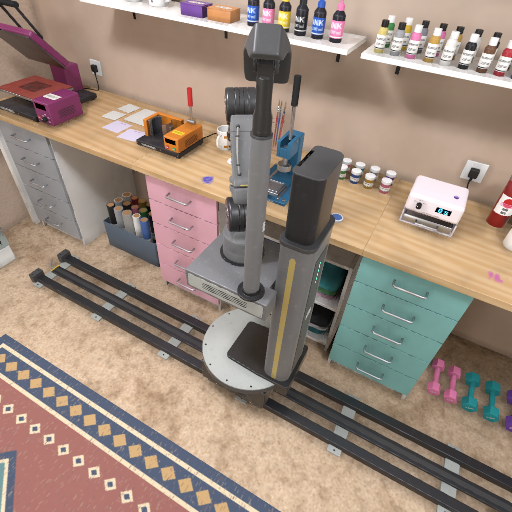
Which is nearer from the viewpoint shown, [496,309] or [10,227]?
[496,309]

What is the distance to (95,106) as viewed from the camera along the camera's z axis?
7.087 ft

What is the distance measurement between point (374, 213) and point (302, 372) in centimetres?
85.4

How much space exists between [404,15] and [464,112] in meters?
0.43

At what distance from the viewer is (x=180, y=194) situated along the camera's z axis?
171.4 centimetres

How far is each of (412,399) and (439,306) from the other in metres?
0.69

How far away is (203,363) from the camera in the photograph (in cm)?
169.7

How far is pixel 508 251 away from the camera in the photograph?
4.623 feet

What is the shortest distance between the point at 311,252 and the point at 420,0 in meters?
1.02

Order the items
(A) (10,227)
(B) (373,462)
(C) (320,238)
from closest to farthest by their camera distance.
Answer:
1. (C) (320,238)
2. (B) (373,462)
3. (A) (10,227)

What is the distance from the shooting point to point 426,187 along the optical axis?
57.20 inches

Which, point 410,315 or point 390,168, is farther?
point 390,168

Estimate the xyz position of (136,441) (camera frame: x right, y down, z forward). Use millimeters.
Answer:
(-514, 797, 1621)

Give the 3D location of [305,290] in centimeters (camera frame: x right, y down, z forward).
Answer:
(15.7, 10.9, 119.7)

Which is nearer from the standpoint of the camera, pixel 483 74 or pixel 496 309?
pixel 483 74

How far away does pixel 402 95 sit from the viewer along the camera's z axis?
1.54m

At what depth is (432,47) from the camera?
122.9 cm

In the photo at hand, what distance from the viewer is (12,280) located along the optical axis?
2249mm

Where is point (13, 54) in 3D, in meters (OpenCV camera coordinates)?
(-1.424, -1.183, 2.215)

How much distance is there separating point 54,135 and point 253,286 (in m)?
1.41

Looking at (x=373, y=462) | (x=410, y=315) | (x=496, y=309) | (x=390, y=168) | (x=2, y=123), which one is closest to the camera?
(x=410, y=315)

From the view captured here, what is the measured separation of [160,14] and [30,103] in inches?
38.17

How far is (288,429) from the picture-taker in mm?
1696
